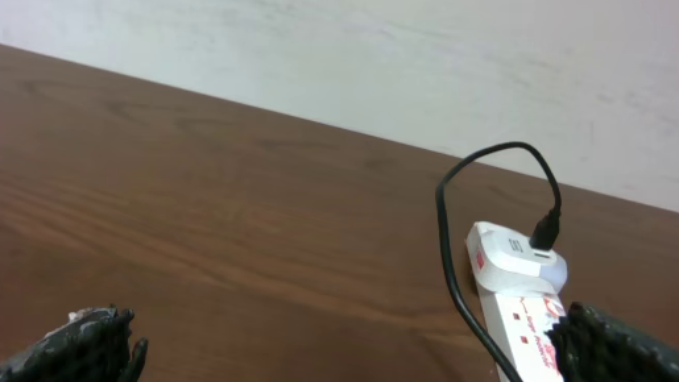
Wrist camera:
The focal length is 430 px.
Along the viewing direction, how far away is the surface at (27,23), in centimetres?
59.0 centimetres
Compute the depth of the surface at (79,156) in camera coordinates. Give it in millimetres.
419 millimetres
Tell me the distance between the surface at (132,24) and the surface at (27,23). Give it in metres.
0.154 metres
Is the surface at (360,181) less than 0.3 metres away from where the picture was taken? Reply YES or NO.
NO
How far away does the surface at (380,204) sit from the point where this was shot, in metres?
0.453 metres
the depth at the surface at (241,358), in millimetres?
267 millimetres
